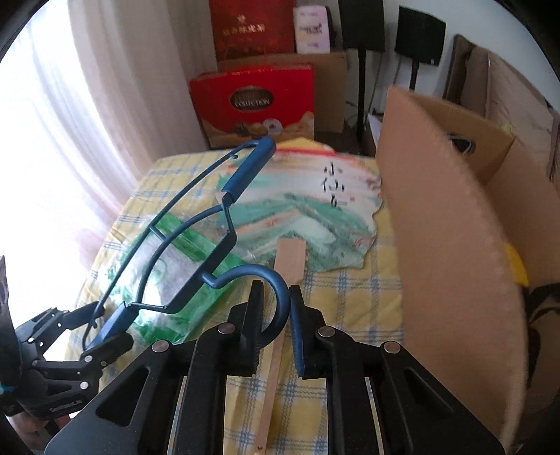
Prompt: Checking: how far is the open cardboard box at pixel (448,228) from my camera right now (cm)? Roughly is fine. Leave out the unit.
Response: 10

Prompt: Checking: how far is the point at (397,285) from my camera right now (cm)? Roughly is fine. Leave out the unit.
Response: 17

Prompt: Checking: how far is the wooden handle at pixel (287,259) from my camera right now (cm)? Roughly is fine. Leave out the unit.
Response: 19

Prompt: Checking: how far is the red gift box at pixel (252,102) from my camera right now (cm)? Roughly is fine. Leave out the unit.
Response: 49

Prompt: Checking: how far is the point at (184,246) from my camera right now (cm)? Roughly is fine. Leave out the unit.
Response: 20

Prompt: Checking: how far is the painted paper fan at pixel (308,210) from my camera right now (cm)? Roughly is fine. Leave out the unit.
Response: 22

